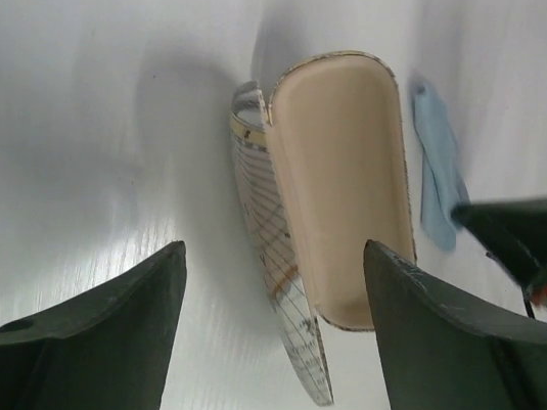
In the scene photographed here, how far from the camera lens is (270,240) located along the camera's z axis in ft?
0.48

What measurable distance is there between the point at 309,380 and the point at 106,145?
0.13 meters

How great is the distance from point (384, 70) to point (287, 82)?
0.04 metres

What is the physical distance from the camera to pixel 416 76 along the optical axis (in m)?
0.26

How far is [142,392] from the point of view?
0.349 ft

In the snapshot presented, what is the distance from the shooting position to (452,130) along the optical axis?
31.0 cm

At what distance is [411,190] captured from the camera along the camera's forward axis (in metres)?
0.29

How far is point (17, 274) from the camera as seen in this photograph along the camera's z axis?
13.7 centimetres

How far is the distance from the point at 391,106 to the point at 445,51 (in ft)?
0.46

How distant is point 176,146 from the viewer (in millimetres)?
165

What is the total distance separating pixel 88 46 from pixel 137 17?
0.02 metres

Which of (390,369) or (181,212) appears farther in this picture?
(181,212)

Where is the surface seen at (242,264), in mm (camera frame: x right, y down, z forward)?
(-15, 29, 200)

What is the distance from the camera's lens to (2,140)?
0.13 meters

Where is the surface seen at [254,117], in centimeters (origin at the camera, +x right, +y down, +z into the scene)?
(-0.6, -2.9, 13.2)

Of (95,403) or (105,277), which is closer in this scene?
(95,403)

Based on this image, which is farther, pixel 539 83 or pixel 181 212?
pixel 539 83

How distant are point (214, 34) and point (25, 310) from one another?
0.420 feet

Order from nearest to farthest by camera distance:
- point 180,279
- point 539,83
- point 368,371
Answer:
point 180,279
point 368,371
point 539,83

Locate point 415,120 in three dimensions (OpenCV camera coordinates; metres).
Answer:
(0.099, -0.060, 0.274)

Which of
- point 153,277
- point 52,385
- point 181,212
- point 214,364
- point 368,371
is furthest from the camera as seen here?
point 368,371

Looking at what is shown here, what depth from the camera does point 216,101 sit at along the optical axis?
173mm

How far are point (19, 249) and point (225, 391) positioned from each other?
12.6 cm
